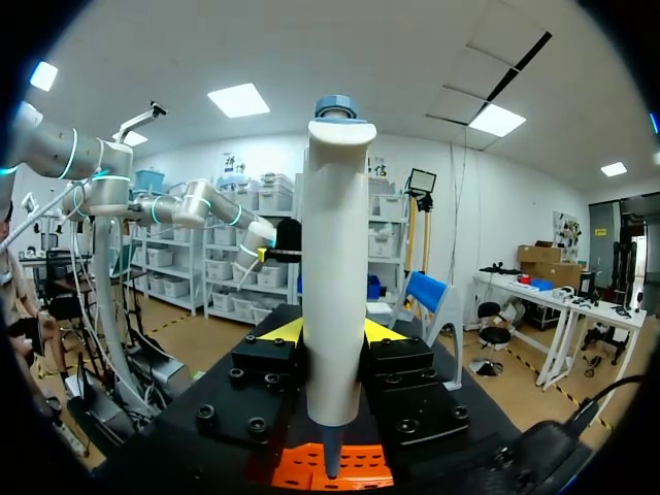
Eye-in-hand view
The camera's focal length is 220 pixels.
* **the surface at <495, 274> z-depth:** 6.5 feet
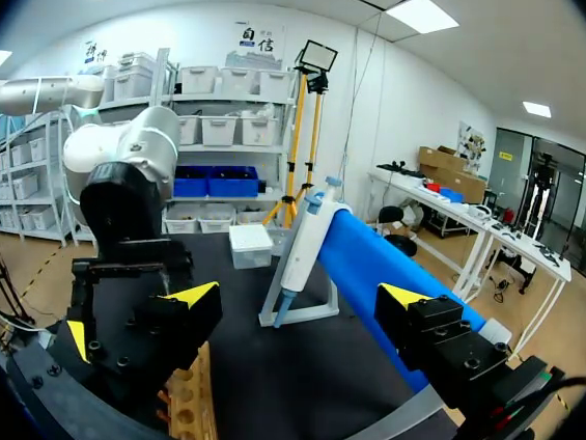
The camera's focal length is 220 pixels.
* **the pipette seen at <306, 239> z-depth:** 0.8 feet
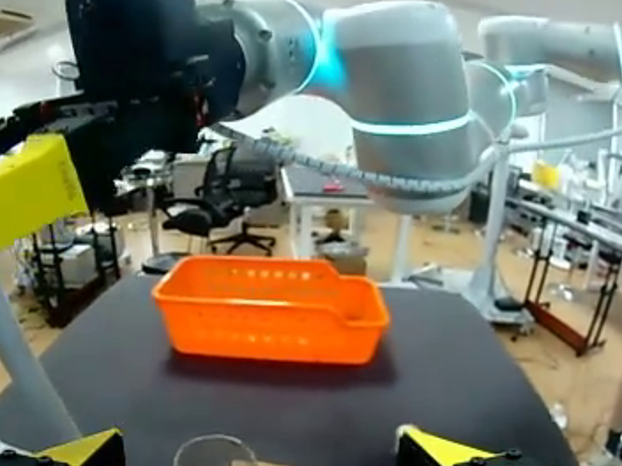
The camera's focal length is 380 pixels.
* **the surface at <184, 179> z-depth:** 12.5 feet
